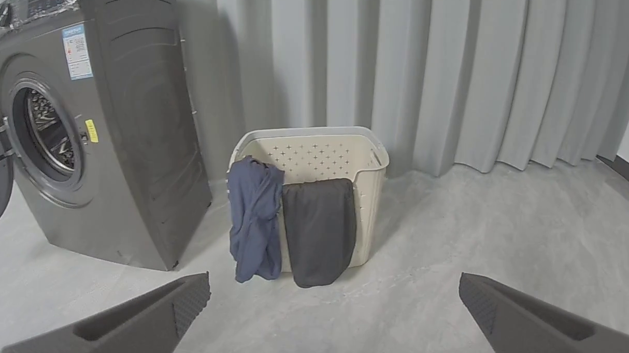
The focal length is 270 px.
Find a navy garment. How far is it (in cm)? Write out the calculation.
Position in the image: (255, 219)
Edges: (230, 219), (277, 220)
Size in pixels = √((277 − 230)² + (220 − 219)²) = 47 px
Physical size ≈ 10.2 cm
Depth = focal length × physical size ÷ size in pixels = 270 × 10.2 ÷ 47 = 58.6 cm
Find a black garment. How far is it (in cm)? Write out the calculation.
Position in the image: (318, 229)
Edges: (286, 237), (356, 228)
Size in pixels = √((356 − 286)² + (237 − 228)²) = 71 px
Physical size ≈ 16.7 cm
Depth = focal length × physical size ÷ size in pixels = 270 × 16.7 ÷ 71 = 63.5 cm
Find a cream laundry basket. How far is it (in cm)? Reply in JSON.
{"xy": [348, 160], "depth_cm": 85.0}
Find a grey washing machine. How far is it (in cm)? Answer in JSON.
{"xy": [129, 160], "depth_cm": 55.1}
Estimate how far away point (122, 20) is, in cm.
49.3
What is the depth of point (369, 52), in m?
0.972
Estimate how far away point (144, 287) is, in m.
0.643
